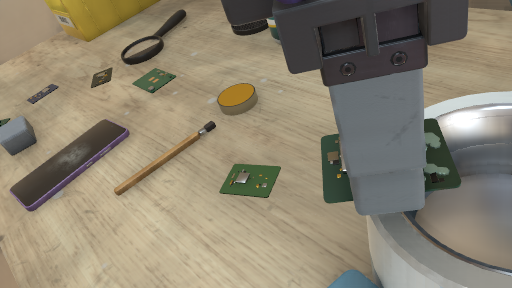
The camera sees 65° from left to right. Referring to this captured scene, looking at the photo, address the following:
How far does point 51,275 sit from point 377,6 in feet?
1.350

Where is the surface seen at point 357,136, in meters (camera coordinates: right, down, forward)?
(0.036, -0.003, 0.143)

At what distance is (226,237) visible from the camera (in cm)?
37.0

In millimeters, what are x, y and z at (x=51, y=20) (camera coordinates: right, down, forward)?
(-567, -342, 1121)

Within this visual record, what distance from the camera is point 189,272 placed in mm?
353

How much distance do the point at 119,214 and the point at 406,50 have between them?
1.270ft

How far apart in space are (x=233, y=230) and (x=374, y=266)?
156 mm

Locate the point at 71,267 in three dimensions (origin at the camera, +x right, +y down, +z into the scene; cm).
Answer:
(-18.2, 12.2, 40.0)

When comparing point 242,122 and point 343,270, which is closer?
point 343,270

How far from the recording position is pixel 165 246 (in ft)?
1.259

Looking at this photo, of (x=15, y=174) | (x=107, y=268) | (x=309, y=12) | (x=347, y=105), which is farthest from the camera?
(x=15, y=174)

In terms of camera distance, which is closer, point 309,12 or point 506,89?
point 309,12

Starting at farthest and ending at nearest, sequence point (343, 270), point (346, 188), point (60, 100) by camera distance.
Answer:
point (60, 100) → point (343, 270) → point (346, 188)

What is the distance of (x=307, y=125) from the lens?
1.502 ft

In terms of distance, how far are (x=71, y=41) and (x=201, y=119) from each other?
1.972 ft

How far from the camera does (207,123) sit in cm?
50.7

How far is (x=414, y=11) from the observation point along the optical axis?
11.3 centimetres

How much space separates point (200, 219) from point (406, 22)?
31.7 cm

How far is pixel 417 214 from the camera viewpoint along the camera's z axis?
268 mm

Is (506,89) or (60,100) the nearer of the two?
(506,89)

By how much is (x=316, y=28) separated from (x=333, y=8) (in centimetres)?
1.3

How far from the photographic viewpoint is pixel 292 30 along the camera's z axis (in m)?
0.109

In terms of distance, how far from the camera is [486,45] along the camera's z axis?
0.471 metres
